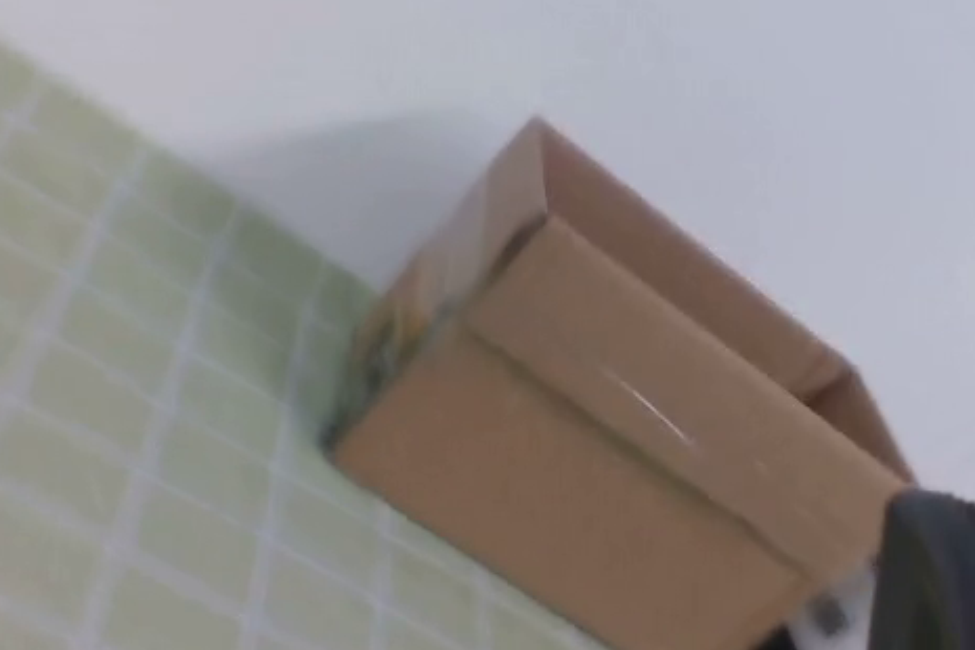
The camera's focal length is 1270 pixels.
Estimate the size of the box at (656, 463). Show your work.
Physical span ~ 21.4 cm
Opposite edges: (407, 266), (816, 590)
Span in the image = sqrt((816 - 407)**2 + (590 - 266)**2) = 522 px
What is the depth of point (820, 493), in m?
0.486
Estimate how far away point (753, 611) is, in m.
0.517
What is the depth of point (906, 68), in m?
0.573
